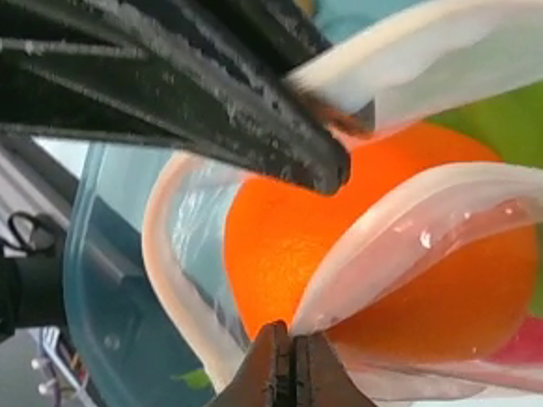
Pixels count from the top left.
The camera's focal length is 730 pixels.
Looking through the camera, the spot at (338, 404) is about 9.9 cm away.
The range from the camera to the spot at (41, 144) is 75.7 cm.
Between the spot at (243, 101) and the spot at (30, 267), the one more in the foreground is the spot at (243, 101).
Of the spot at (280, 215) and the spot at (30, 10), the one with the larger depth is the spot at (280, 215).
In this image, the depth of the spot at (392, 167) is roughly 16.3 cm.
